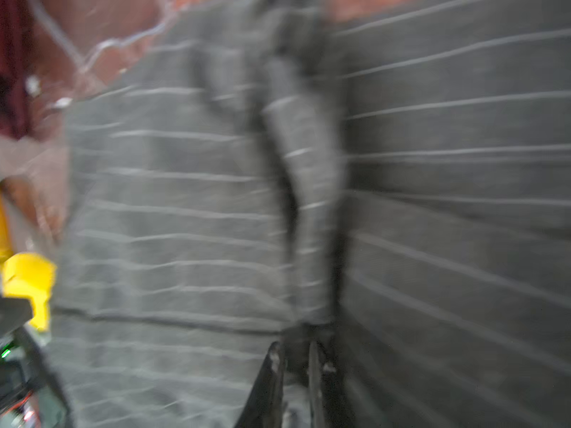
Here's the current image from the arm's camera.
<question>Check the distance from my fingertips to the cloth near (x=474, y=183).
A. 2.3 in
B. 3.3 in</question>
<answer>B</answer>
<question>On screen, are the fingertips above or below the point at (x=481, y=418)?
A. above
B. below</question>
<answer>A</answer>
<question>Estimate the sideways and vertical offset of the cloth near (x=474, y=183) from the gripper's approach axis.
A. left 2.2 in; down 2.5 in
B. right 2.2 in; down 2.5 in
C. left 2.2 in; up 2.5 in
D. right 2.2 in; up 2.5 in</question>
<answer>D</answer>
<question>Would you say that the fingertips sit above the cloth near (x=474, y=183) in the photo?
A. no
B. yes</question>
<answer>A</answer>
